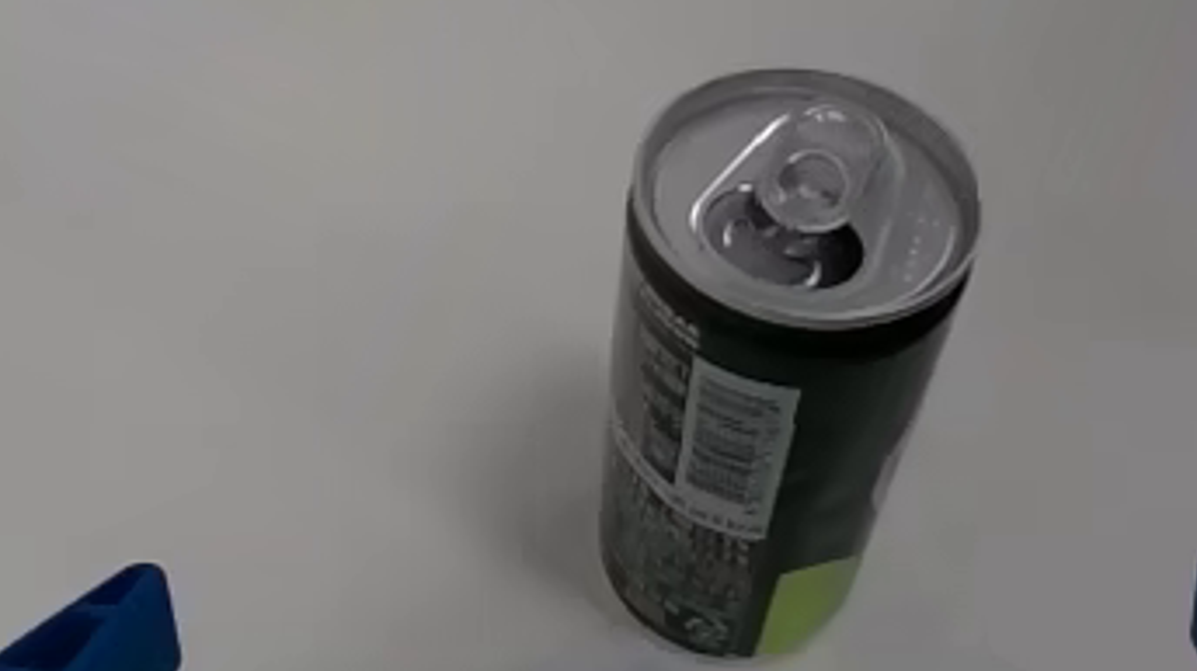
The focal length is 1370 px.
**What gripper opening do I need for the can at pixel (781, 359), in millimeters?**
Side to side, the width of the can at pixel (781, 359) is about 50 millimeters.

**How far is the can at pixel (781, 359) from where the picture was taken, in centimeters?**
In camera coordinates, the can at pixel (781, 359) has a depth of 19.1 centimeters.

